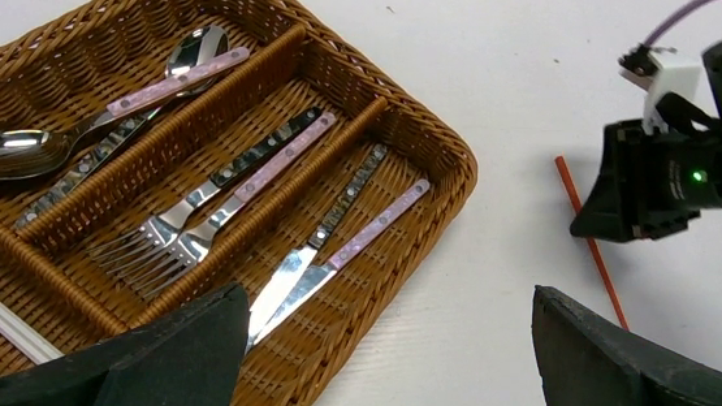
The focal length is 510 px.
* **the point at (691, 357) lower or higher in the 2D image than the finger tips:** lower
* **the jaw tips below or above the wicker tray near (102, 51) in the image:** below
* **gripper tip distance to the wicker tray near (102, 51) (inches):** 13.9
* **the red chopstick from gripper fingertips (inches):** 16.8
